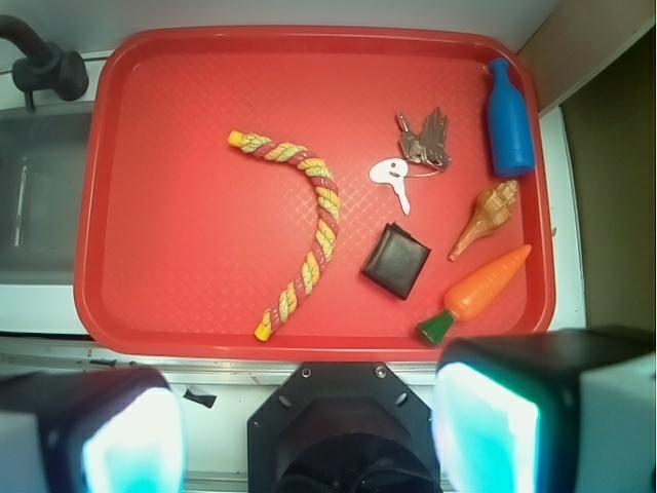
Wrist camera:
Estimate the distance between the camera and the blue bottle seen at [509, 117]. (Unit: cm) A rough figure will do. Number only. 29
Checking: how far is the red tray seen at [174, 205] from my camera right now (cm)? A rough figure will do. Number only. 30
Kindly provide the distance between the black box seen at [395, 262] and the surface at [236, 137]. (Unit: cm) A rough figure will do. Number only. 17
